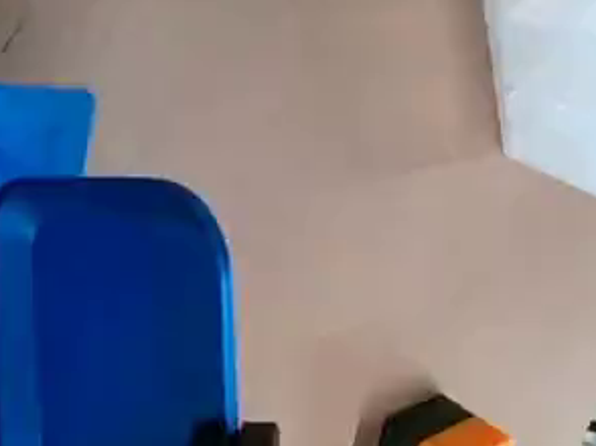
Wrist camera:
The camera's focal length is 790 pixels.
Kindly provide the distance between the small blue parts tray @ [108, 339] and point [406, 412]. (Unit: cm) 45.1 cm.
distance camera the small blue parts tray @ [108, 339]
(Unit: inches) 6.3 in.
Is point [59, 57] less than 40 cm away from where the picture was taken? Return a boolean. True
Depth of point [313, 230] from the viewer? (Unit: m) 0.437 m.
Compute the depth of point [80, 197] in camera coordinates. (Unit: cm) 16.0 cm.
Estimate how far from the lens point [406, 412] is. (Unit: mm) 581 mm.
